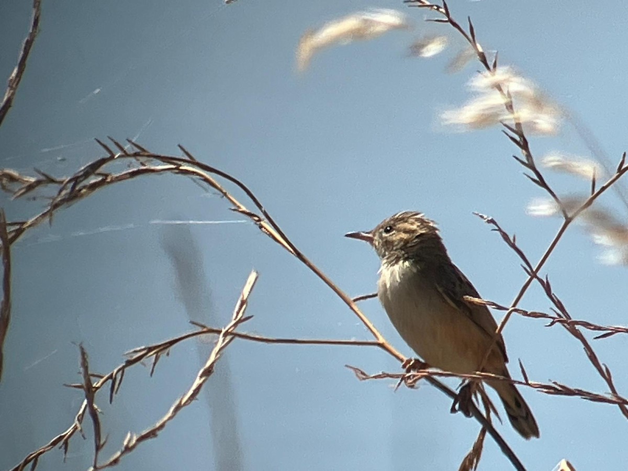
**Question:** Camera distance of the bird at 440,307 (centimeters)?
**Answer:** Around 40.0 cm

